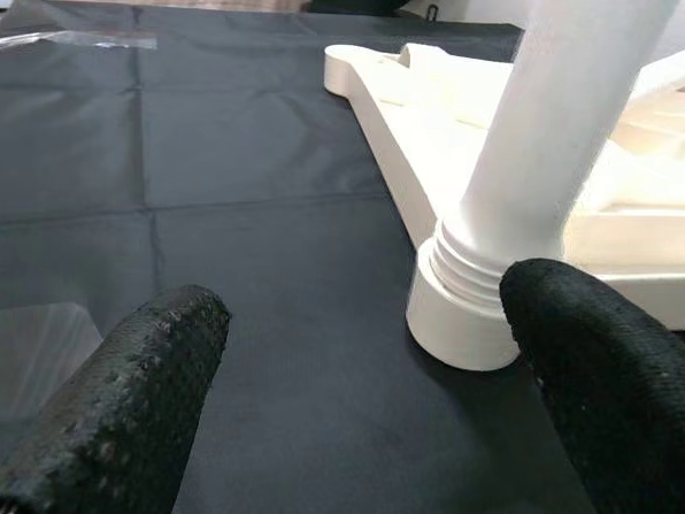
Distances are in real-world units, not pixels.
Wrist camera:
the spot at (43, 348)–the spot at (563, 374) distance - 0.172 meters
viewer distance to the spot at (135, 208) - 0.245 meters
the spot at (43, 348) camera distance - 0.168 meters
sensor-to-spot at (260, 419) distance - 0.157 meters
depth reading for the spot at (563, 374) - 0.080 meters
the spot at (506, 357) or the spot at (23, 174) farther away - the spot at (23, 174)
